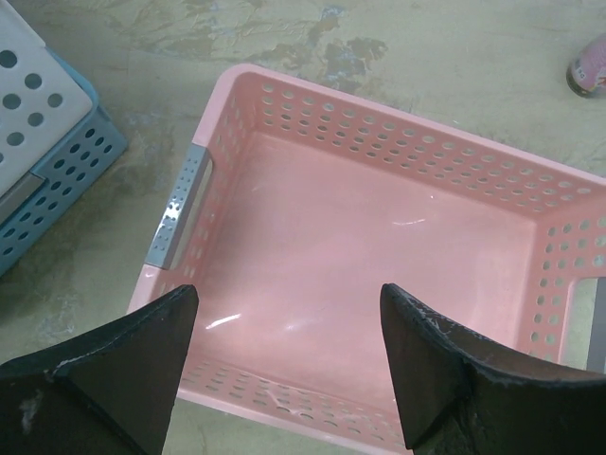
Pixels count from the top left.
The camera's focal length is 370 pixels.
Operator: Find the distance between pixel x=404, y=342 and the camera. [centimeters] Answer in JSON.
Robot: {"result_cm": 11.2}
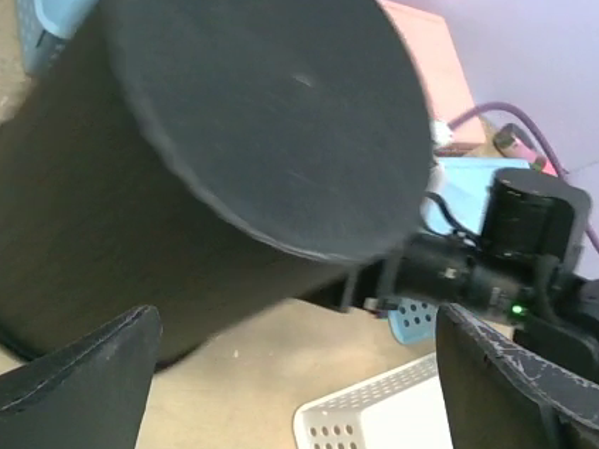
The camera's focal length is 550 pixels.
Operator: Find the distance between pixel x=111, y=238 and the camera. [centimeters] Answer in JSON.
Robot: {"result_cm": 24.7}
